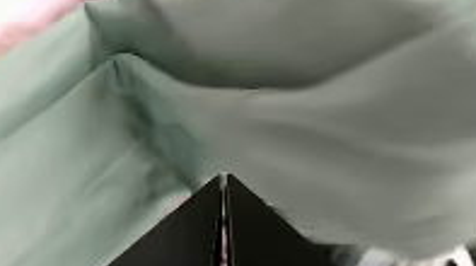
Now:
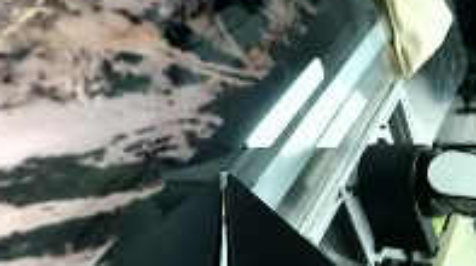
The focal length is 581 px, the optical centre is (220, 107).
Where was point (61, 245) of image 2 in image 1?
out of view
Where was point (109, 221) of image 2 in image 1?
out of view
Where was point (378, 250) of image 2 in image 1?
out of view
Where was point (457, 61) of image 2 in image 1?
out of view
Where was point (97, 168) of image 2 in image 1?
out of view
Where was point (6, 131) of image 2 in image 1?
out of view
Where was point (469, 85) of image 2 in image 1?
out of view
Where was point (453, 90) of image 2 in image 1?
out of view
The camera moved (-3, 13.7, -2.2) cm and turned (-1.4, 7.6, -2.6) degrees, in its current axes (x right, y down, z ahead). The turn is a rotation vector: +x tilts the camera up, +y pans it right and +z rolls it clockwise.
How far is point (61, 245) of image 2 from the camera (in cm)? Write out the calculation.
Match in image 1: out of view, so can't triangulate
Depth by eye ≈ 39.2 cm
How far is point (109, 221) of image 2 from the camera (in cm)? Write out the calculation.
Match in image 1: out of view, so can't triangulate
Depth by eye ≈ 42.6 cm
